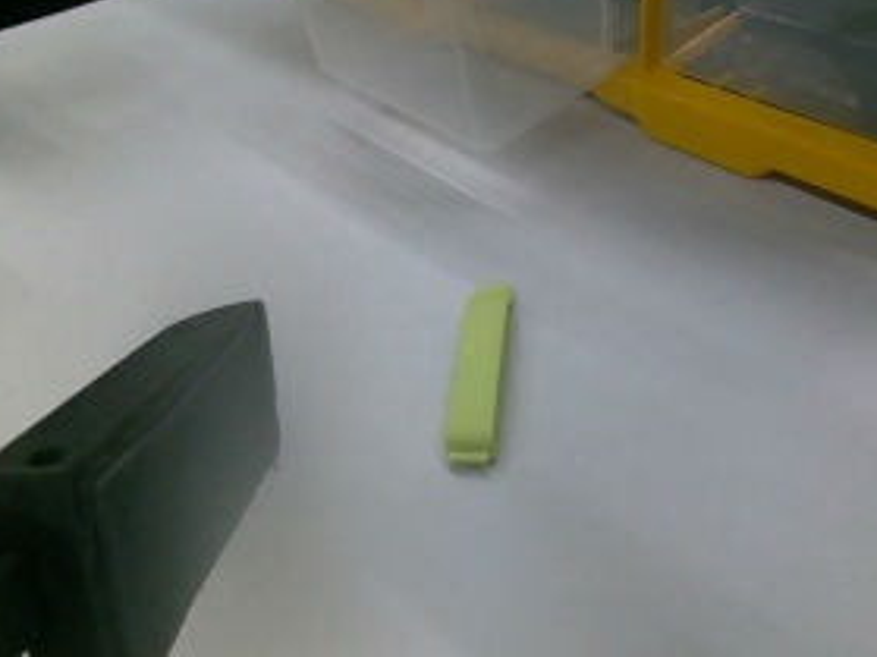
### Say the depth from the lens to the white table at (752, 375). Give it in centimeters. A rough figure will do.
20 centimeters

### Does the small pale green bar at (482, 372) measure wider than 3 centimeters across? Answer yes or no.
no

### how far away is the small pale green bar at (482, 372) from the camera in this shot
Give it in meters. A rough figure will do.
0.20 meters

